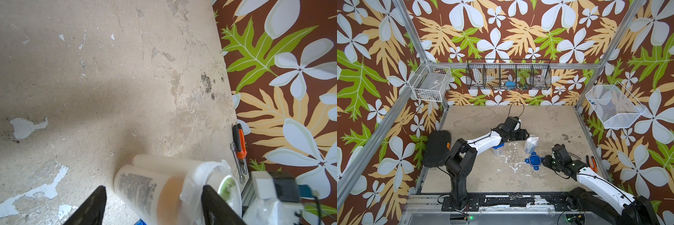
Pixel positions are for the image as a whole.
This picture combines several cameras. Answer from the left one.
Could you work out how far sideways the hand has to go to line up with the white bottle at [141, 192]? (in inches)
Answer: It comes to 0.6 in left.
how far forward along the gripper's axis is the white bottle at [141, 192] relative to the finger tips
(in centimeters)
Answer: Close to 3.0 cm.
